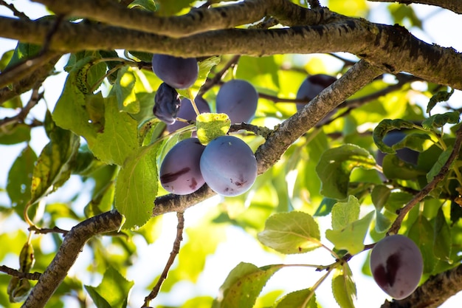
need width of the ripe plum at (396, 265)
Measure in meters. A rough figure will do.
I'd estimate 0.04 meters.
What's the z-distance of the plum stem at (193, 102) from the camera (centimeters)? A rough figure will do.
Somewhere near 66 centimeters.
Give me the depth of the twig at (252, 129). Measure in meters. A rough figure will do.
It's about 0.67 meters away.
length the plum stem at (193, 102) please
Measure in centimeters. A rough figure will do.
About 2 centimeters.
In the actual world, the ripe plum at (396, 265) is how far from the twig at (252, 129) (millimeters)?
approx 146 millimeters
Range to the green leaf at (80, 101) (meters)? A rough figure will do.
I'd estimate 0.61 meters.
